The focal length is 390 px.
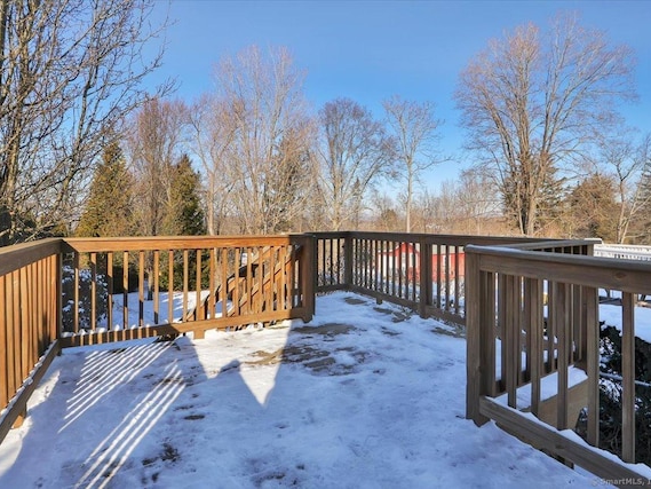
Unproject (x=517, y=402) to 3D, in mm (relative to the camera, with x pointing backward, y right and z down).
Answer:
(-2101, 1027, 844)

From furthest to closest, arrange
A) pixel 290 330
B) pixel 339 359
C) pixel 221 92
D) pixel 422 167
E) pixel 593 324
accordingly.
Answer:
pixel 422 167 > pixel 221 92 > pixel 290 330 > pixel 339 359 > pixel 593 324

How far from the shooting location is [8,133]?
11.9 ft

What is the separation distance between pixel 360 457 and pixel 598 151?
1801 cm

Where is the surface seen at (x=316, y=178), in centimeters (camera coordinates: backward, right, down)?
(-1696, -39, -285)

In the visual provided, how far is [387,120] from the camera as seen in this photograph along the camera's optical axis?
19.7m

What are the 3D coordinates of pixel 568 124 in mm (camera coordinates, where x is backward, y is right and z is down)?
(-15280, 9431, -4666)

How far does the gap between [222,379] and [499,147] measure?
16.4 metres

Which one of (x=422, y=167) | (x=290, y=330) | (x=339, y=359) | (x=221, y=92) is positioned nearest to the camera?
(x=339, y=359)

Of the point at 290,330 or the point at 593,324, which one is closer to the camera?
the point at 593,324

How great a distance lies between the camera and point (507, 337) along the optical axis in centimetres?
205

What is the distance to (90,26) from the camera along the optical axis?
3.94 meters

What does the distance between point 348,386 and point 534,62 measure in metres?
16.6

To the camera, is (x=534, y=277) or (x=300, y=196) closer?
(x=534, y=277)

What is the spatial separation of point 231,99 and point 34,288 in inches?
513

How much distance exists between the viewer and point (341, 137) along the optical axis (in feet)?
63.7

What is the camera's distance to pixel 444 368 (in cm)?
294

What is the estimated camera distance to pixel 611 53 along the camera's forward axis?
14.4 metres

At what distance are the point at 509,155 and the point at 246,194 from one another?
10784 millimetres

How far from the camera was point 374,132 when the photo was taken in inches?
780

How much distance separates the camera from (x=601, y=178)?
17462mm

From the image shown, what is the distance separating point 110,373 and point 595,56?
1826 centimetres

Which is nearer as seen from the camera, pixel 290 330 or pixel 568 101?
pixel 290 330
